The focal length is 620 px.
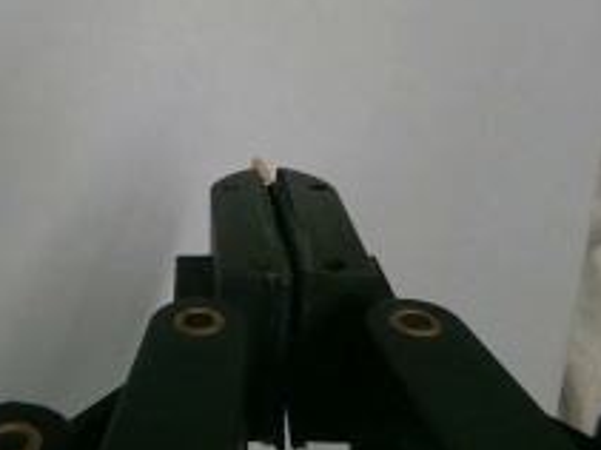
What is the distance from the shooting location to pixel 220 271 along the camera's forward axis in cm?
8.2

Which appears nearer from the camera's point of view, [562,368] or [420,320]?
[420,320]

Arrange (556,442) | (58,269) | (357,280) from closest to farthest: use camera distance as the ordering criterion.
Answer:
(556,442) < (357,280) < (58,269)

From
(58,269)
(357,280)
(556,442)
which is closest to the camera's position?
(556,442)

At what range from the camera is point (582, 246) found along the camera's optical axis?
8.16 inches

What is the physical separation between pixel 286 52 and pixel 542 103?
8.8cm

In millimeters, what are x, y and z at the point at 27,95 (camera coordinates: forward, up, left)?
(168, 37, 79)

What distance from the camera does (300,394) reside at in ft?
0.276

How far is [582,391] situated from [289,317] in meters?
0.246

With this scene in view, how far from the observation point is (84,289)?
0.530ft

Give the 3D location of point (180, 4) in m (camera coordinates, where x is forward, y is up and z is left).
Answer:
(0.188, 0.070, 0.038)

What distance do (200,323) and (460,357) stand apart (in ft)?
0.096

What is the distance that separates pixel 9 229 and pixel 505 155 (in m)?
0.153

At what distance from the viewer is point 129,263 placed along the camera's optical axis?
16.6cm

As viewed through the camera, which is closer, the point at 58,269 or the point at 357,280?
the point at 357,280

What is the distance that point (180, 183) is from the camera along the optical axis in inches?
6.90

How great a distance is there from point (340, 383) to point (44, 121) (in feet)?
0.410

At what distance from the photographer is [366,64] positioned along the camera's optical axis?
20.1 centimetres

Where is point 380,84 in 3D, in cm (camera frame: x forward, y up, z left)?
(20.1, 4.5, -2.5)

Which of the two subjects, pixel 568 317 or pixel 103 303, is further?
pixel 568 317

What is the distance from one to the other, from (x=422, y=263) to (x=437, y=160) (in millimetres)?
33

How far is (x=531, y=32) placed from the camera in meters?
0.221

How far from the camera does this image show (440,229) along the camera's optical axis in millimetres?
195
